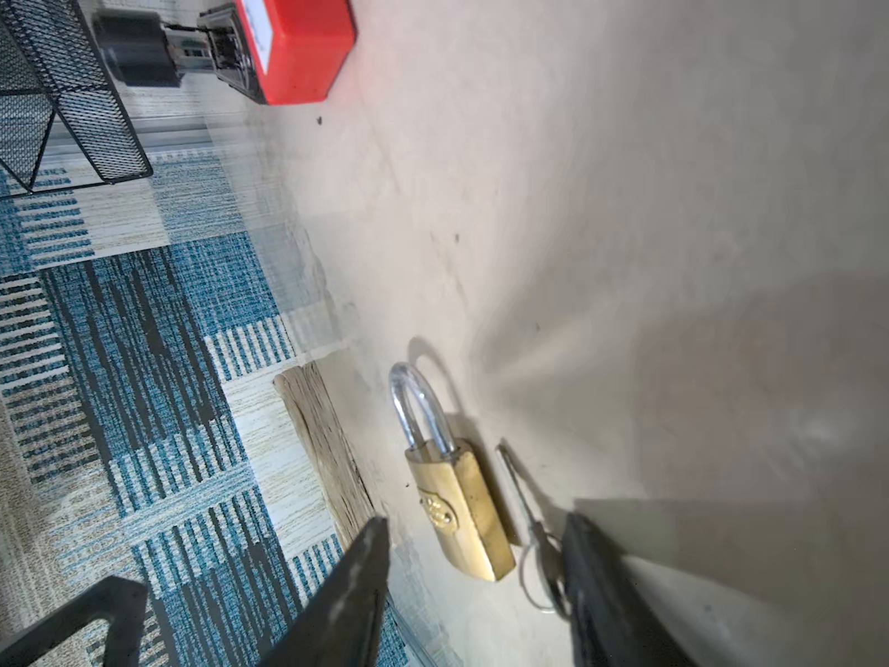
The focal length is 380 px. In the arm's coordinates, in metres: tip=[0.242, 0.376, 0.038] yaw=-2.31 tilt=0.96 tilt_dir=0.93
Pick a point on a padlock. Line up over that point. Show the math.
Padlock: at (455, 494)
Where the gripper would land: (539, 494)
Offset right in the picture: about -0.021 m
Offset up in the picture: about -0.012 m
Picture right, in the arm's axes = (cos(yaw), sin(yaw)) = (cos(-2.31), sin(-2.31)) = (-0.674, -0.739)
Picture up, in the arm's axes = (-sin(yaw), cos(yaw)) = (0.739, -0.674)
Move = offset right * picture right + offset up * picture up = -0.021 * (-0.674, -0.739) + (-0.012) * (0.739, -0.674) = (0.005, 0.024) m
Target = tip + move = (0.242, 0.376) + (0.005, 0.024) = (0.247, 0.400) m
Length of the move = sqrt(0.005^2 + 0.024^2) = 0.025 m
Lined up before moving (within 0.02 m)? 0.025 >= 0.02, so no
